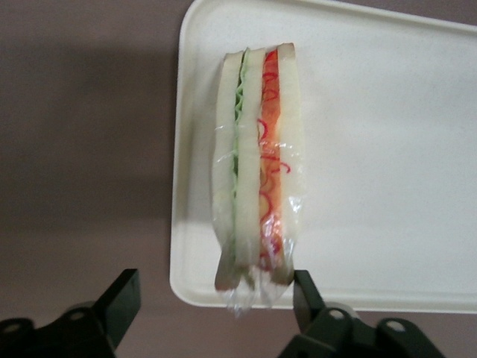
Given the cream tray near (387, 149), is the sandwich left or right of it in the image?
Left.
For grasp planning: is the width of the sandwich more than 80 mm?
No.
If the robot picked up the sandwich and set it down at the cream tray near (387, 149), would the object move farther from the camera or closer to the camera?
Farther.
